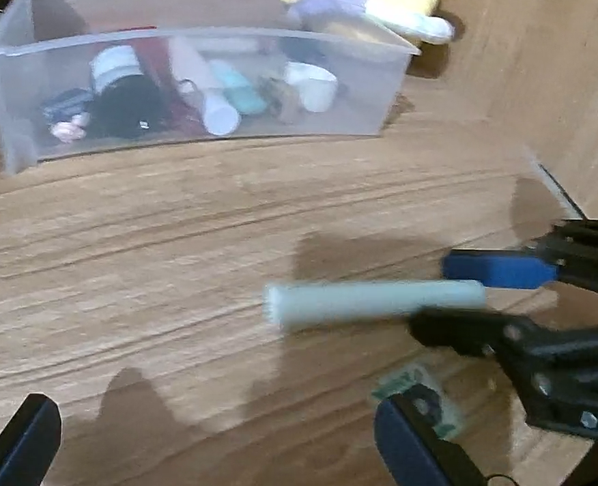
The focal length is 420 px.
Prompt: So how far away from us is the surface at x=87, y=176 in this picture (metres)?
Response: 0.208 metres.

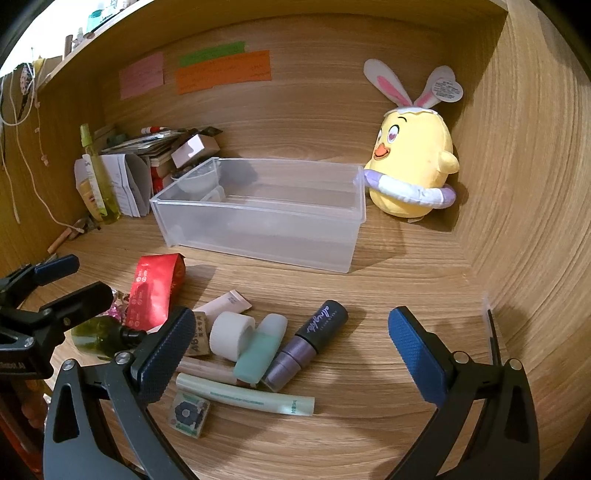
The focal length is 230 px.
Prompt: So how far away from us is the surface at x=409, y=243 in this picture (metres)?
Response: 0.291 metres.

